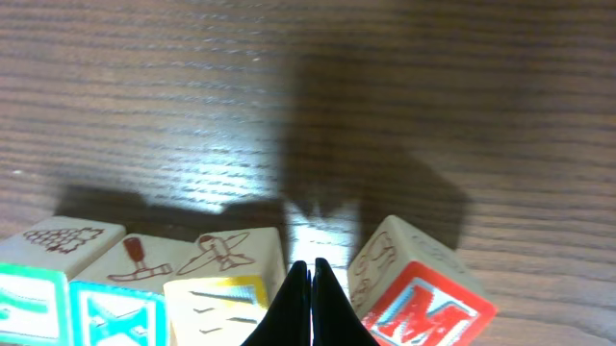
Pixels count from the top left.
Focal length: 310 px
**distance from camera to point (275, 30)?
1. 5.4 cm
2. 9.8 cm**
2

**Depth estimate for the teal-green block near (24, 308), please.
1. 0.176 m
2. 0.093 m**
2

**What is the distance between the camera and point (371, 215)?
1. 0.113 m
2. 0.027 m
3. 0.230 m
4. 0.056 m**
1

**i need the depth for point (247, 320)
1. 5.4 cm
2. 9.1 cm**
2

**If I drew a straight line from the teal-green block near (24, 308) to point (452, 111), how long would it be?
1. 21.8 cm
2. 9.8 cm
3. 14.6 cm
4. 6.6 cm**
3

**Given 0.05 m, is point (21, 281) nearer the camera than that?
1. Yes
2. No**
2

